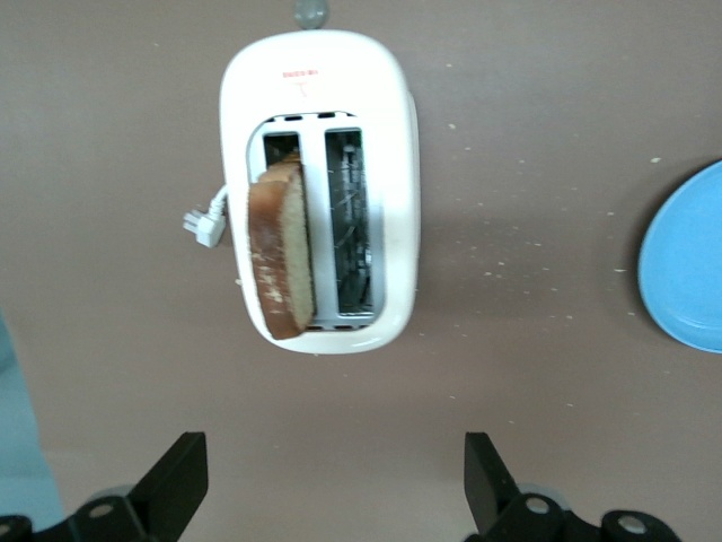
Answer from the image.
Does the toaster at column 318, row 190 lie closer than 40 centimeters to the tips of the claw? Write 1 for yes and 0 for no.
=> 1
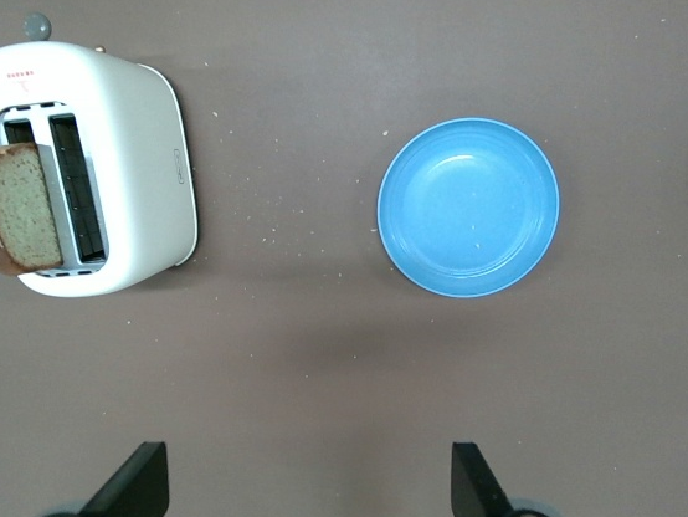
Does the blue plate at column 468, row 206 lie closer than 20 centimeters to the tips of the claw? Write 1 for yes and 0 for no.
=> 0
